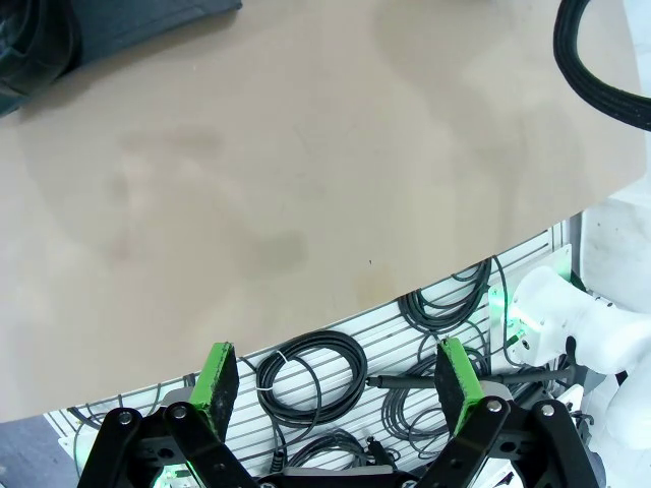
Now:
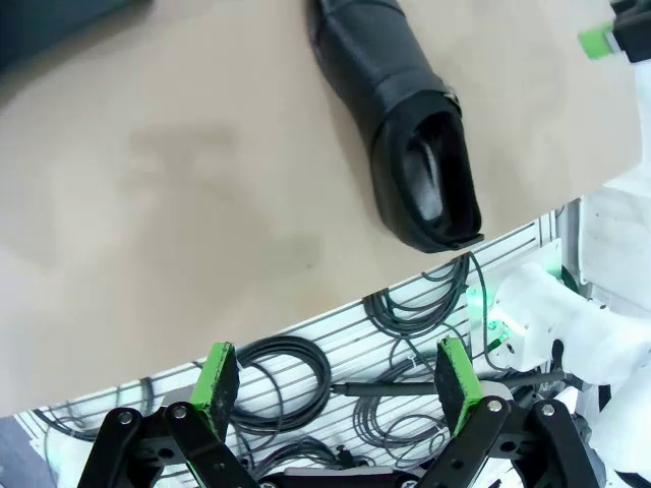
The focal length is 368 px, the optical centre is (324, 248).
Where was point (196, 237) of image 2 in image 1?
[275, 233]
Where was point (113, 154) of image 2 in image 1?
[200, 152]
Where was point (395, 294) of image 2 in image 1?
[426, 292]
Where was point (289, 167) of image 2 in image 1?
[360, 173]
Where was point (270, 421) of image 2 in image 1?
[305, 414]
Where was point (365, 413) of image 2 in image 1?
[393, 406]
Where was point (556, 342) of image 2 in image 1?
[569, 338]
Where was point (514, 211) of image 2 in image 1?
[538, 218]
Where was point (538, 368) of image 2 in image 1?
[547, 365]
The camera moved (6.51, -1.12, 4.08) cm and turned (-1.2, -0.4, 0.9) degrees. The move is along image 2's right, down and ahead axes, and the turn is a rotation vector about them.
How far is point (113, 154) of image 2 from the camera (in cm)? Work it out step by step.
Match in image 1: (200, 152)
Lens distortion: too large to triangulate
Estimated depth: about 26.1 cm
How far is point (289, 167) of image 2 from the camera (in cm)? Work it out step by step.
Match in image 1: (360, 173)
Lens distortion: small
Without the rotation = (360, 173) rotated by (1.2, 0.4, -0.9) degrees = (362, 164)
Disparity in x = 362 - 289 = 73 px
Pixels from centre = 362 - 324 = 38 px
Depth = (focal length * move right - pixels from centre * move ahead) / disparity = (368 * 6.51 - 38 * 4.08) / 73 = (2395.68 - 155.04) / 73 = 2240.64 / 73 = 30.7 cm
